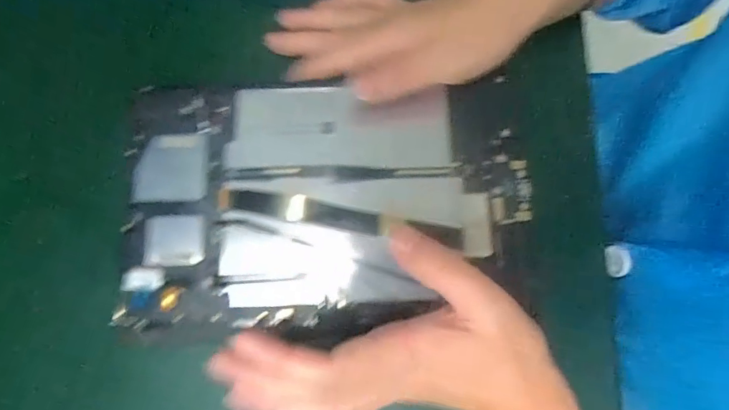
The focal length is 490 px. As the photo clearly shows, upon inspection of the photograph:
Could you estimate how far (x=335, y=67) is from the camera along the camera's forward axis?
12.14 inches

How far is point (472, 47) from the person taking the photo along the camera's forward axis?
278mm

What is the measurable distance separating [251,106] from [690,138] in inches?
10.31

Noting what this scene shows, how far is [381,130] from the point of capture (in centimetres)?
30.1

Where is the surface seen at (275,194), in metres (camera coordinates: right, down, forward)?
(-0.055, -0.006, 0.295)

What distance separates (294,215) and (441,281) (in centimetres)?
10.8

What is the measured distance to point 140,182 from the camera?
29.0 cm

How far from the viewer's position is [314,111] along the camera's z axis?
1.001 ft

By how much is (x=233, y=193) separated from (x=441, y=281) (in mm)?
138

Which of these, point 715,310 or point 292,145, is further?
point 292,145

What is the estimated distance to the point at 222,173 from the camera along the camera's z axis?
0.962 feet

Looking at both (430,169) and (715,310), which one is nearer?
(715,310)

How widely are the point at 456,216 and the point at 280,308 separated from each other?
0.118 meters

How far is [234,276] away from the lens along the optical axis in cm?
28.0

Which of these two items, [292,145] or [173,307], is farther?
[292,145]

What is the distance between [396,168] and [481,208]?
56 mm

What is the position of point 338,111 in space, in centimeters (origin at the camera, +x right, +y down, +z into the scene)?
(-1.6, -5.8, 30.4)

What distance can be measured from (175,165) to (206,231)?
45mm

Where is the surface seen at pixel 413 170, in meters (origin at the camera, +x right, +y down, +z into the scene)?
(0.030, -0.021, 0.301)

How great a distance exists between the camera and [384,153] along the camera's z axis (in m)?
0.302

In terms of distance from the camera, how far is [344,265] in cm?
28.5
